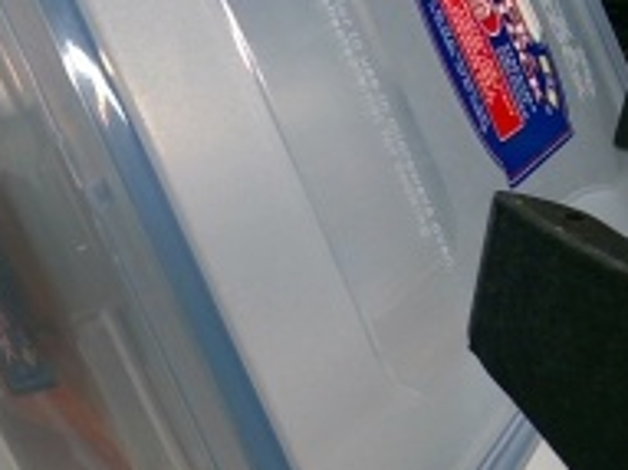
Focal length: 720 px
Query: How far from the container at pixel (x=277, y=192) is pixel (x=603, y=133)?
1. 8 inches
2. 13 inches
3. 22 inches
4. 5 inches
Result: 4
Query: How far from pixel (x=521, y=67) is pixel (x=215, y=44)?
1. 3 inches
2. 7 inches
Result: 1
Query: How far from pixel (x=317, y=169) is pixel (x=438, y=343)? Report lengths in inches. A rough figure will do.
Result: 1 inch
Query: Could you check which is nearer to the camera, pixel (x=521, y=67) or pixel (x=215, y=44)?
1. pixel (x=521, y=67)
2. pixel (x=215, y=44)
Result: 2
